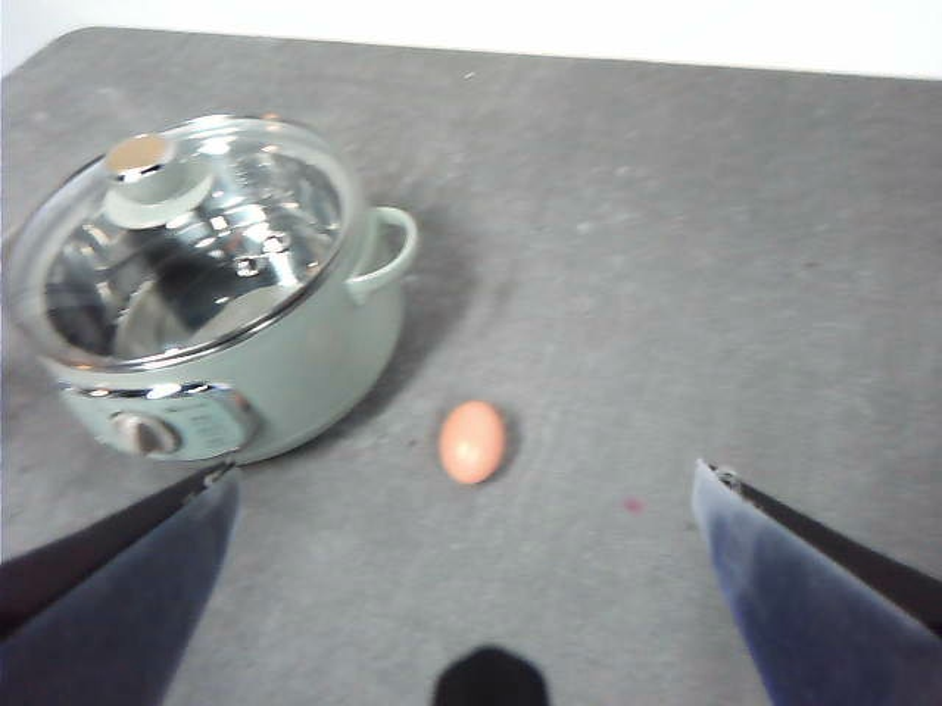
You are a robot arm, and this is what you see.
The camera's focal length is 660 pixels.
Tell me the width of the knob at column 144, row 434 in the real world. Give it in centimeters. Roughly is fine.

~3 centimeters

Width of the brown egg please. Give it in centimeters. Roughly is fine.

~4 centimeters

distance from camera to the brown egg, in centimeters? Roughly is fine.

~43 centimeters

